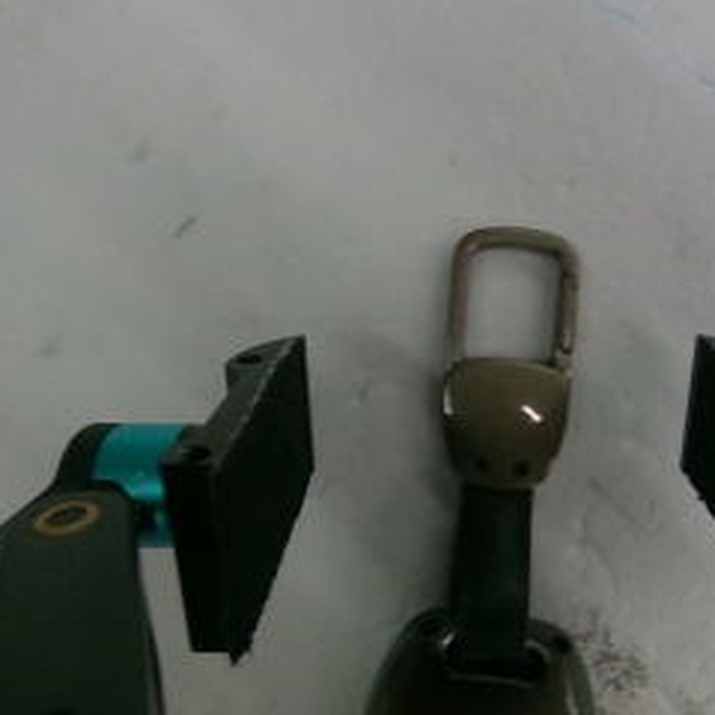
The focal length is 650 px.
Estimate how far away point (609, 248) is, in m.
0.11
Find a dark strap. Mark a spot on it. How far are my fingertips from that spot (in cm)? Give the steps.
Where the fingertips would meet: pixel (482, 394), depth ≈ 11.2 cm
Dark strap: pixel (496, 513), depth ≈ 10.5 cm
Forward = object depth − fingertip depth = 10.5 − 11.2 = -0.7 cm
Right of the fingertips ≈ 0.2 cm
Down from the fingertips ≈ 1.9 cm
Distance = √(forward² + right² + down²) = √((-0.7)² + 0.2² + 1.9²) = 2.0 cm
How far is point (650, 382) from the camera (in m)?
0.11
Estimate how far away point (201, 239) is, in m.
0.11
